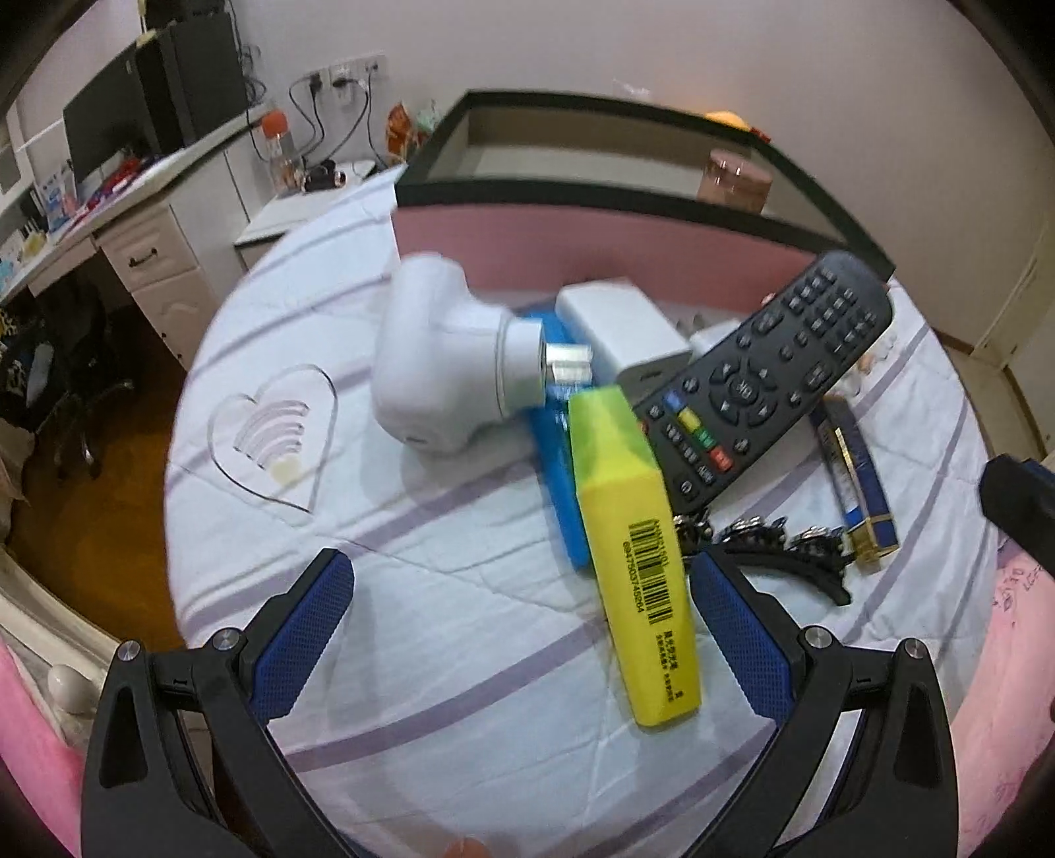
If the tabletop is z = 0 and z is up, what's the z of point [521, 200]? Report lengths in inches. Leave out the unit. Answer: 1.9
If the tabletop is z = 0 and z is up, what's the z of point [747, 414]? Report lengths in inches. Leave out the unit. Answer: 1.0
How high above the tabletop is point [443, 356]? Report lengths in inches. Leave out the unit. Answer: 1.5
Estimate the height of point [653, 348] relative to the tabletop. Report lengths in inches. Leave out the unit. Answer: 0.7
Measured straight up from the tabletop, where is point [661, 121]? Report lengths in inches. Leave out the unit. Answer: 1.8
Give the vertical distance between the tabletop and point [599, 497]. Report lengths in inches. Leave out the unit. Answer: 1.0
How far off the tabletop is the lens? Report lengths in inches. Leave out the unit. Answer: 4.9
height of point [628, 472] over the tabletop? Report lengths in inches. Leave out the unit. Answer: 1.1
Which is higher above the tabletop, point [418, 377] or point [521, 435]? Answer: point [418, 377]
